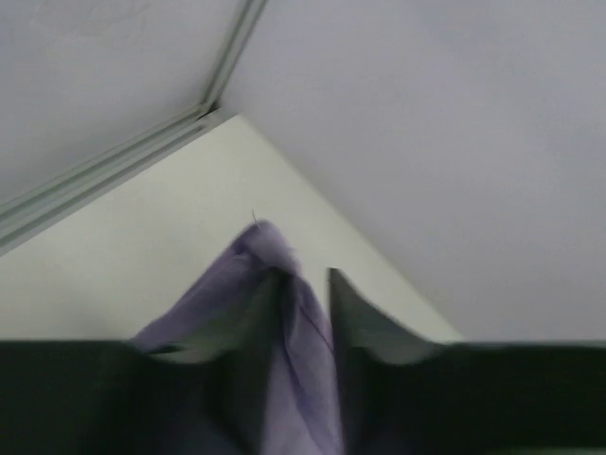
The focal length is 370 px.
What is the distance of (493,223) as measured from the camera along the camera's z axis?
588 mm

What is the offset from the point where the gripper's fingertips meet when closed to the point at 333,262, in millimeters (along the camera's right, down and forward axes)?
(54, 29, 475)

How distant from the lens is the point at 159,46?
0.443 metres

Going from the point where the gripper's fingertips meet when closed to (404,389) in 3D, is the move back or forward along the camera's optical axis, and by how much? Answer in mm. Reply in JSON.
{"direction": "back", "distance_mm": 106}

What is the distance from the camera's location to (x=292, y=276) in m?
0.139

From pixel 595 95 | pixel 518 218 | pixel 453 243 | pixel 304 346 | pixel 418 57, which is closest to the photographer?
pixel 304 346

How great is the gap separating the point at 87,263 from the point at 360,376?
48.1cm

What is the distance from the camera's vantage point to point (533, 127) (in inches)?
18.51

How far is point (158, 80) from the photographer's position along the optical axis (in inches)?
19.52

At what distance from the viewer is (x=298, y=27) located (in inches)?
22.01

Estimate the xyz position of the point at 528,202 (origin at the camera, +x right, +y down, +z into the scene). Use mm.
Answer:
(335, -49, 535)

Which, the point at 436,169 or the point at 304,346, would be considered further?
the point at 436,169

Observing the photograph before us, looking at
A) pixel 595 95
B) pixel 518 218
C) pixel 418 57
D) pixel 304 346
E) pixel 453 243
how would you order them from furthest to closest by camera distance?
pixel 453 243, pixel 518 218, pixel 418 57, pixel 595 95, pixel 304 346

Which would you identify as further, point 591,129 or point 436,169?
point 436,169

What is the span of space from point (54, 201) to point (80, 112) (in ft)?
0.425

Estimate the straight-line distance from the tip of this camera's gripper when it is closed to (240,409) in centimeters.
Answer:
8.4

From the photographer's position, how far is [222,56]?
58.1 centimetres

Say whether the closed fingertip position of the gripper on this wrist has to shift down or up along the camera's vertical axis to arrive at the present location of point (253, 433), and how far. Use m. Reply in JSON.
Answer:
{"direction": "down", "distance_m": 0.029}

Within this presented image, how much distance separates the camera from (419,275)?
0.727m

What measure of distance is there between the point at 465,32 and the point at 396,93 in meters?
0.122

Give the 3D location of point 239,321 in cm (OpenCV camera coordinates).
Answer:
(-1.5, 2.1, 8.8)

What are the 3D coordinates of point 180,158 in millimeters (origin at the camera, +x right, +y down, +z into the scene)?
(-194, -121, 578)

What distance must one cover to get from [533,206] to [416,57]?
27.6 cm

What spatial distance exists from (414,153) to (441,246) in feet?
0.633

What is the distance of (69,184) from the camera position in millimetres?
494

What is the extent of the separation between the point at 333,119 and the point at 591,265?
46.3 cm

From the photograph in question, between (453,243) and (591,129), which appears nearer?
(591,129)
